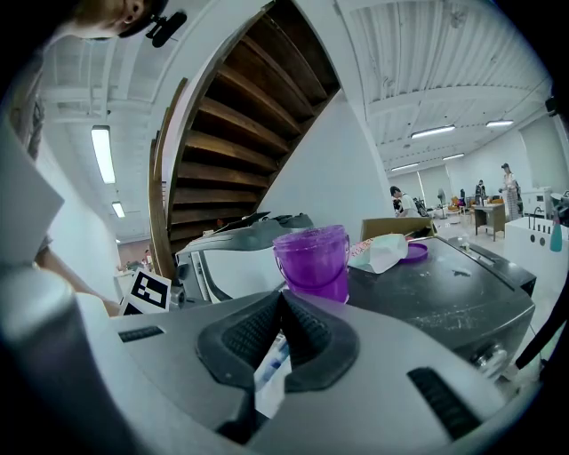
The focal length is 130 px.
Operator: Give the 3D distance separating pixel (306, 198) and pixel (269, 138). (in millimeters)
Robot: Around 815 millimeters
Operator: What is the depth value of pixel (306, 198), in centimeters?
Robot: Around 162.8 centimeters
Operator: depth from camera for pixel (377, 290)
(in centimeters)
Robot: Around 26.2 centimeters
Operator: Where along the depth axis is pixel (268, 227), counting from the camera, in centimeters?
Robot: Around 68.5 centimeters
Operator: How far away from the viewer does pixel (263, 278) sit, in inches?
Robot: Around 21.3 inches
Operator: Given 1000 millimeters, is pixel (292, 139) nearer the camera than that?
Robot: No
